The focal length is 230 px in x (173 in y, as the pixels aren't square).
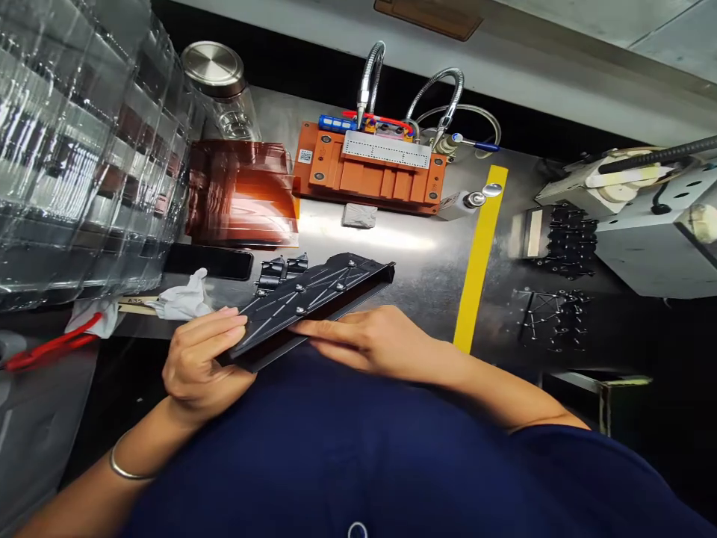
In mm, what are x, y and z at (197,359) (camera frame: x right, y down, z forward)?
(-113, 84, 155)

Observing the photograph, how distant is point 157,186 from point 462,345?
737mm

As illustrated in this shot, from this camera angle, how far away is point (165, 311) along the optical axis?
40.0 centimetres

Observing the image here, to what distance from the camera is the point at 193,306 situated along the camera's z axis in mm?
418

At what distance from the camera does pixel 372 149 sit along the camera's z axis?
1.367 feet

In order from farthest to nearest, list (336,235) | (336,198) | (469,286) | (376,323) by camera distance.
1. (469,286)
2. (336,235)
3. (336,198)
4. (376,323)

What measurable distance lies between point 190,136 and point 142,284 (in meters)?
0.355

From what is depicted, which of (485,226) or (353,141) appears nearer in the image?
(353,141)

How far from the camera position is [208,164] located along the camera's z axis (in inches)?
16.32

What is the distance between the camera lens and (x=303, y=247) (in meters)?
0.505

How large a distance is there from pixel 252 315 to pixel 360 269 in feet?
0.385

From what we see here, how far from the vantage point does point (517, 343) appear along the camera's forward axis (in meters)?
0.652

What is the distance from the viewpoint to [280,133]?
476 mm

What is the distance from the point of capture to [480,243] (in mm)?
612

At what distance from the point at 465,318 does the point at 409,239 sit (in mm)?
289

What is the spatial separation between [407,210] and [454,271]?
0.227 meters

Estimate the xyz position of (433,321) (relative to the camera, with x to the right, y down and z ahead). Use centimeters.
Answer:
(17.3, 16.2, 57.7)

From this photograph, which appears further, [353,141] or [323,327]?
[353,141]

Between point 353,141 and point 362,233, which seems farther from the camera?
point 362,233

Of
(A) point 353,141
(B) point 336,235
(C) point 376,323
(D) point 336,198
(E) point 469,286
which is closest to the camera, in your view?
(C) point 376,323

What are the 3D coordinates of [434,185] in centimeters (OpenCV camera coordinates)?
(14.8, -21.9, 48.0)

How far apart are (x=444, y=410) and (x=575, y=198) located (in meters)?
0.677

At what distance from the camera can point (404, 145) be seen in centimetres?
43.9
